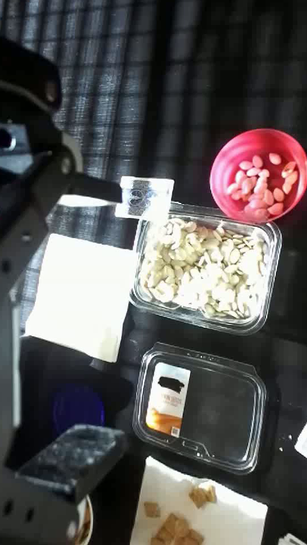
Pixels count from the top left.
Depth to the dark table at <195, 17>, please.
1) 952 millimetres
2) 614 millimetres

2

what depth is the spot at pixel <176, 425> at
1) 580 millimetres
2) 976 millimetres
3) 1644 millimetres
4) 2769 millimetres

1

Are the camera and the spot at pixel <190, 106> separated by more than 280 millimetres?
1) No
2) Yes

2

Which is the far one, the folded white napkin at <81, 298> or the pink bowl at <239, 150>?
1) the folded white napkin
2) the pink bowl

1

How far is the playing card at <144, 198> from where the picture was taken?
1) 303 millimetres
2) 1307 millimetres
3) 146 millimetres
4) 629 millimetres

4

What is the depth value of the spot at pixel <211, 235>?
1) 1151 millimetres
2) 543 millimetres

2

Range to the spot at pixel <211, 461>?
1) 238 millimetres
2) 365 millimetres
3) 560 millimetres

3

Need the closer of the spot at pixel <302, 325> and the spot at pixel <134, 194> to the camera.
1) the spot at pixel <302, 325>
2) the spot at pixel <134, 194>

1

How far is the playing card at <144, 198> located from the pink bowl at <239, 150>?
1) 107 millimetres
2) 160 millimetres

2

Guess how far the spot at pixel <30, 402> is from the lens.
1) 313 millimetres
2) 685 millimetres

2

